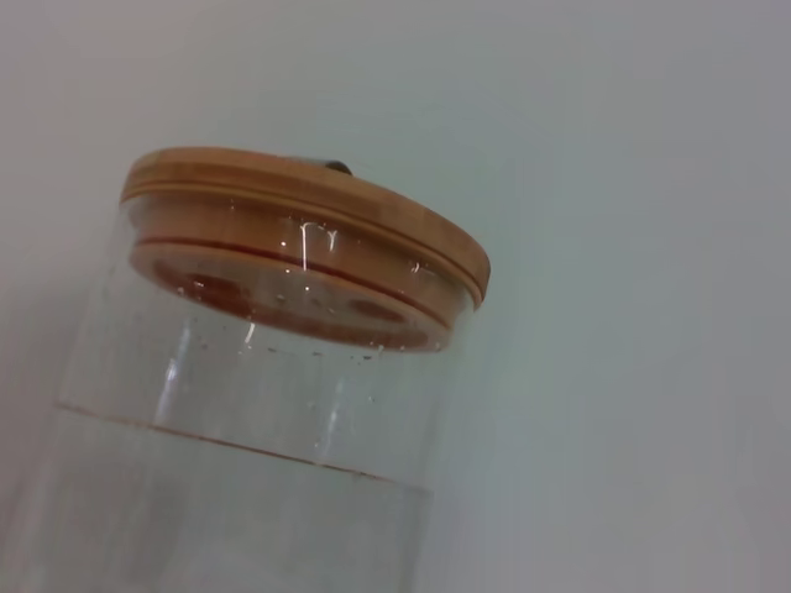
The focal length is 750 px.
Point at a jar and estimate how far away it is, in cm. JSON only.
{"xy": [265, 358], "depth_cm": 35.1}
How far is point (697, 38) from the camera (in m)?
0.461
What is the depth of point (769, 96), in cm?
46.3
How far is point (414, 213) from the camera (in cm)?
24.9
